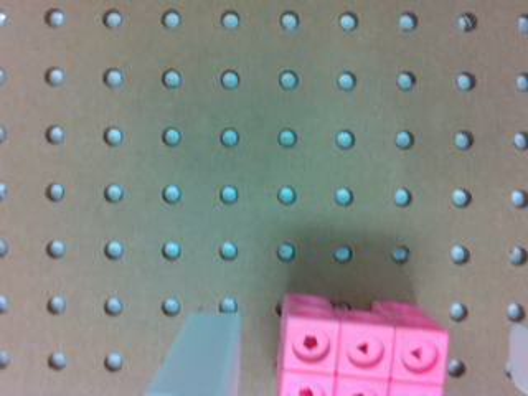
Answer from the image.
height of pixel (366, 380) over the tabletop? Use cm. 3.9 centimeters
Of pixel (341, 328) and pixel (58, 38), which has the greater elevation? pixel (341, 328)
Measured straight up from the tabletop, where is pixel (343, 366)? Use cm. 3.9 centimeters
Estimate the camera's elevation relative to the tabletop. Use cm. 22.0 centimeters
